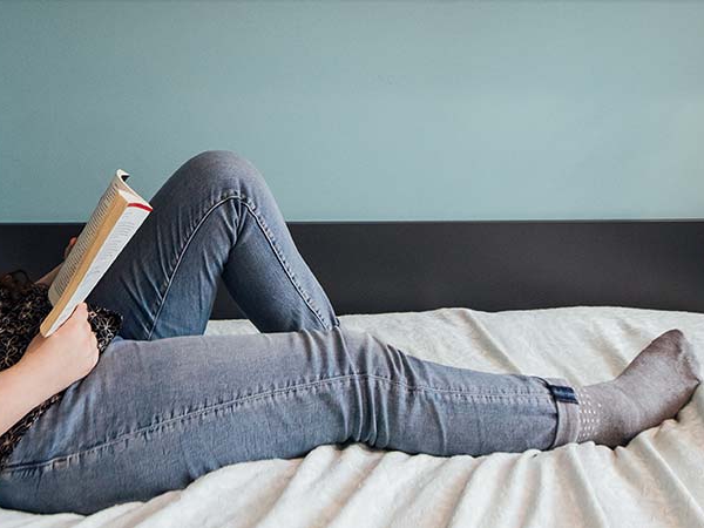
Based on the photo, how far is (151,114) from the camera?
2.04 m

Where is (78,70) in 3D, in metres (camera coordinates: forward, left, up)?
(2.00, 0.56, 0.40)

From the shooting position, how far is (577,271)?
2.23 meters

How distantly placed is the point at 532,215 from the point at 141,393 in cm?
134

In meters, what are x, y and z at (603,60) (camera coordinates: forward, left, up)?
(2.23, -0.52, 0.43)

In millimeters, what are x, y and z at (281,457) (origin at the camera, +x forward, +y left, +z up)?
(1138, 82, -220)

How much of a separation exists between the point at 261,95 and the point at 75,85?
387mm

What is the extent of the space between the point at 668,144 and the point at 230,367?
1472 mm

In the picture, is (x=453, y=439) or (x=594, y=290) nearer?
(x=453, y=439)

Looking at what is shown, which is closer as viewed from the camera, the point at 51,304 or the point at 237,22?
the point at 51,304

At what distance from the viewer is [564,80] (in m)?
2.22

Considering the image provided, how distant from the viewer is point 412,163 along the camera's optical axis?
2175 millimetres

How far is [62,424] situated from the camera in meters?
1.03

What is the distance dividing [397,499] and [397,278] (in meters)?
1.11

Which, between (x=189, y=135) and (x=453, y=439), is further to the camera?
(x=189, y=135)

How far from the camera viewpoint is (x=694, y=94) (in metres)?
2.28

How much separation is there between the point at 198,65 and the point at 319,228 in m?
0.42

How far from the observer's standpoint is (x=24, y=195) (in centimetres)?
200

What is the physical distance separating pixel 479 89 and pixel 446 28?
15cm

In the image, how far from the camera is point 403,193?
2175 mm

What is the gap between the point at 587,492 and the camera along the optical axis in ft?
3.43
